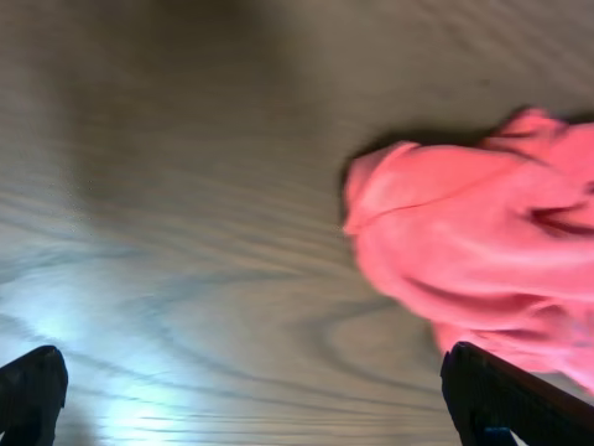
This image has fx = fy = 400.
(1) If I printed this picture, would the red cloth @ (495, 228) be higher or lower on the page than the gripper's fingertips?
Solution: higher
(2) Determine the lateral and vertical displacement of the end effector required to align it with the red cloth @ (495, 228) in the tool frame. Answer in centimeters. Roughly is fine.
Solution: 17 cm to the right, 5 cm down
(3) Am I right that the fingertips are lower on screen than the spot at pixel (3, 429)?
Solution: no
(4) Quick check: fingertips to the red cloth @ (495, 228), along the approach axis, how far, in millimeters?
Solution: 179 mm
